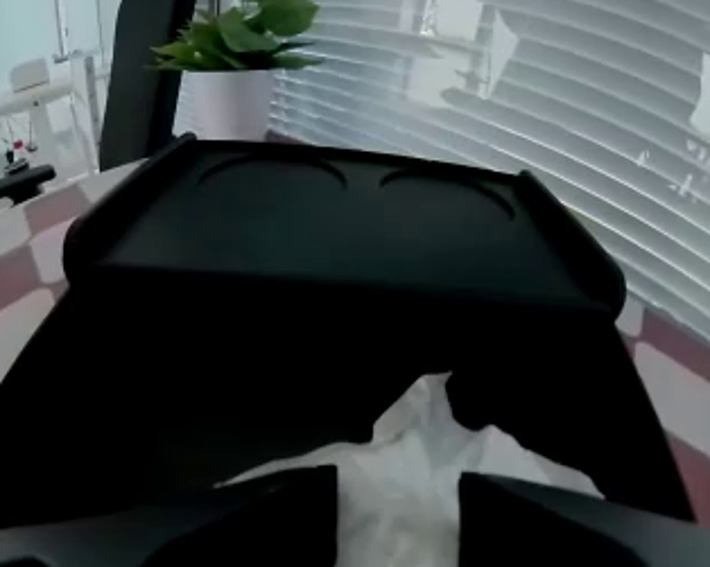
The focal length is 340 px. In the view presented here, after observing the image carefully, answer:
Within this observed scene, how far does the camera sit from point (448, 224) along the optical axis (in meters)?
0.176

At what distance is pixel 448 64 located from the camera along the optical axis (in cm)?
33.3

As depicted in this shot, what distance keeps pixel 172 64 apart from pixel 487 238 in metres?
0.413

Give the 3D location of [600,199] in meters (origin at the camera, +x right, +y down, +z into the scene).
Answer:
(0.231, -0.085, 0.274)

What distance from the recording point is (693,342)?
0.671 feet

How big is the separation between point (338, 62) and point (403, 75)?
117 millimetres

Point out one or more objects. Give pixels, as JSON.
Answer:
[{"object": "box", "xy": [265, 355]}]

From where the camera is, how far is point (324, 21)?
424 mm

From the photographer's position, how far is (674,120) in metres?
0.199

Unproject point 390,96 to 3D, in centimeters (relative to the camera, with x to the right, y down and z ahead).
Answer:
(3.9, -23.8, 40.5)

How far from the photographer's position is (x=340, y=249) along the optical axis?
151mm

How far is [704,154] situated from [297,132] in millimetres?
554

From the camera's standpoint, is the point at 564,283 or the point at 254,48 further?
the point at 254,48

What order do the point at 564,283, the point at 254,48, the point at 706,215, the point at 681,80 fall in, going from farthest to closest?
the point at 254,48 > the point at 706,215 > the point at 681,80 > the point at 564,283

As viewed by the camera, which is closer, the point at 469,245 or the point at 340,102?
the point at 469,245

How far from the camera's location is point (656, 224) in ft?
0.790

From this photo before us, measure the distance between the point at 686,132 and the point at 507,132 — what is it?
17.0cm

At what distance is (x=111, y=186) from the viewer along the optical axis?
1.114 ft
